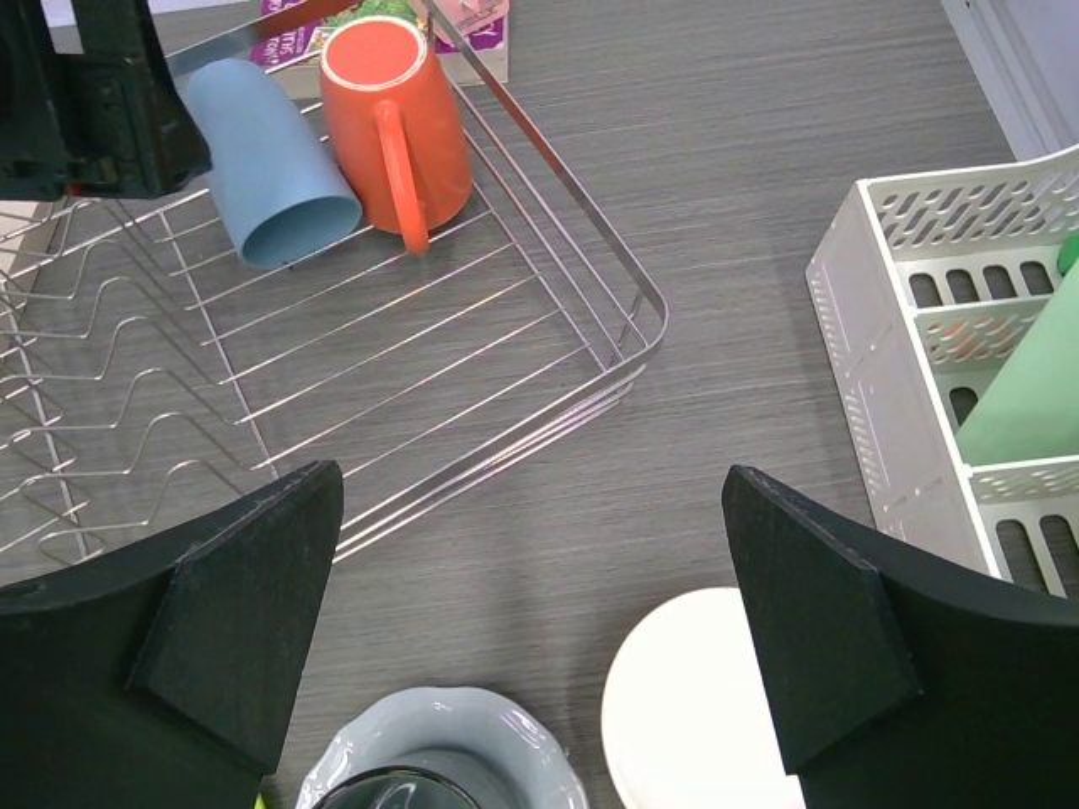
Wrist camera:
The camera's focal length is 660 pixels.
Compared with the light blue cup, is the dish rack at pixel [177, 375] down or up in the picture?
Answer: down
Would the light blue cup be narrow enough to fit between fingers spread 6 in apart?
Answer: yes
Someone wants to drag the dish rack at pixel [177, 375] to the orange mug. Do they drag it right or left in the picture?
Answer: right
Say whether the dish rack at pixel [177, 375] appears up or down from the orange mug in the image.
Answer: down
